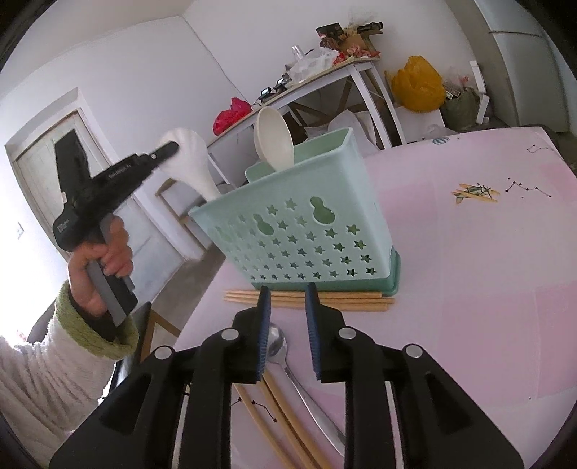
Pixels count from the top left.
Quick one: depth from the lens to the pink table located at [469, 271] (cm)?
The camera is 14.9 centimeters from the pink table located at [469, 271].
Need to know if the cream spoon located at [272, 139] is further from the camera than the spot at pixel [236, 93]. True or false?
false
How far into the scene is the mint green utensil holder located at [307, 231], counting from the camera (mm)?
About 175 millimeters.
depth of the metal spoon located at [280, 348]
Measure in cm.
20.3 centimeters from the camera.
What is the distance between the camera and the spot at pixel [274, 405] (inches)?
Estimated at 6.1 inches.
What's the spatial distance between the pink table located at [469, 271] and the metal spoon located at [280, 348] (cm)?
Close to 19.8 centimeters.
